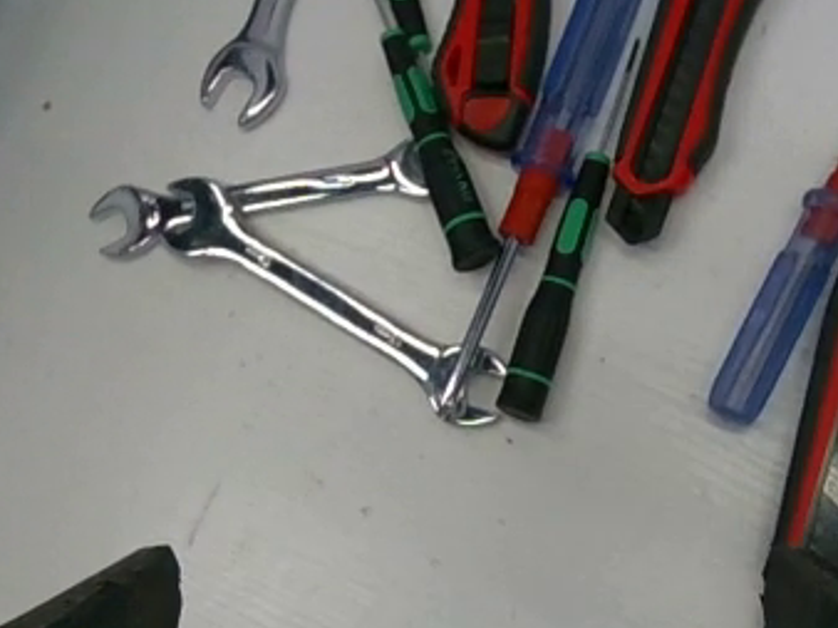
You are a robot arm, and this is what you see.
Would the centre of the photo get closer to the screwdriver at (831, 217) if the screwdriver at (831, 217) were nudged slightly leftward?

yes

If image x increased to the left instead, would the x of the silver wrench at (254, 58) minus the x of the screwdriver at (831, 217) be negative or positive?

positive

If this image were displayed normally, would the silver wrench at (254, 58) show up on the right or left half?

left

